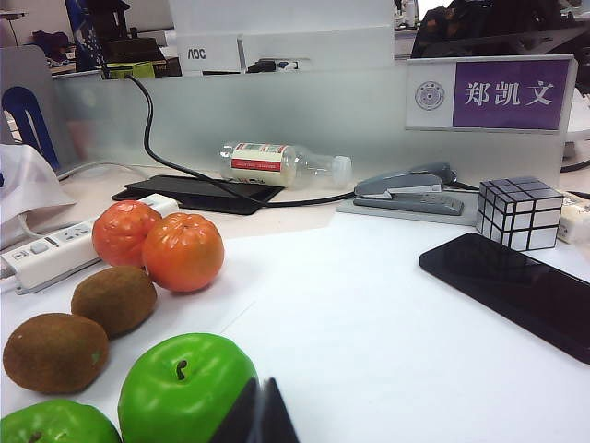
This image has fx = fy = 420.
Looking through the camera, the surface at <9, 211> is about 22.0 in away.
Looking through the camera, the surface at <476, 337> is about 12.9 in away.
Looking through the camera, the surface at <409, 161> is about 23.4 in away.
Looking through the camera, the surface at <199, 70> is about 36.7 in away.
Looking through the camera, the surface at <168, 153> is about 31.1 in away.
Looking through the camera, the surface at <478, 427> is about 10.2 in away.
